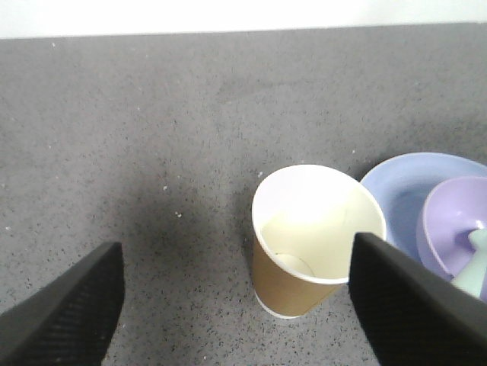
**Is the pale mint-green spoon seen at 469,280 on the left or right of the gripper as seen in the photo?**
I'd say right.

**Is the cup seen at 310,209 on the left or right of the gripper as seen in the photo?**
I'd say right.

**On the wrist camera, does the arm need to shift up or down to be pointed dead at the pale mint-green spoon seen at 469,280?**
Camera frame says down.

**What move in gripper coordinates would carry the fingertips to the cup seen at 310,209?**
Go 60 mm right, 67 mm down and 162 mm forward.

